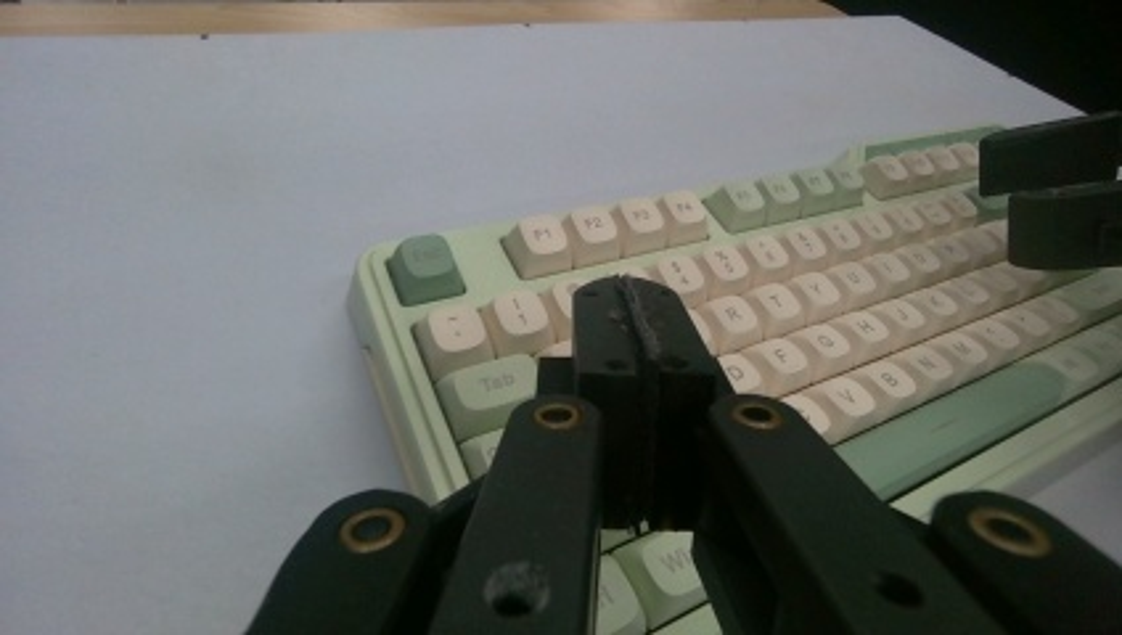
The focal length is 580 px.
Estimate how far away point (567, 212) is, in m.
0.19
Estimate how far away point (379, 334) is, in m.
0.16
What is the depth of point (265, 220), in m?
0.22
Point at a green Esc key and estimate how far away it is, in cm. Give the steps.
Location: (422, 268)
Endpoints: (391, 280), (454, 259)
Size in the image = sqrt((454 - 391)^2 + (280 - 259)^2) = 66 px
True size ≈ 1.9 cm
Depth = focal length * true size / size in the image = 580 * 1.9 / 66 = 16.7 cm
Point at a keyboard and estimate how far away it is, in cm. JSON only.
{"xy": [940, 353], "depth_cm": 18.8}
